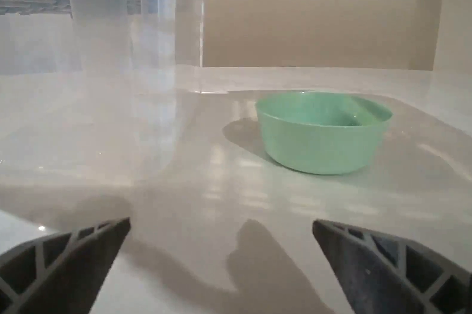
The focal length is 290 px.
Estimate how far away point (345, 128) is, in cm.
20.1
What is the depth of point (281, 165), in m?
0.254
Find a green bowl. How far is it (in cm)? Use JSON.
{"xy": [322, 134], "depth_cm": 20.7}
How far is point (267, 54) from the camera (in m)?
1.142
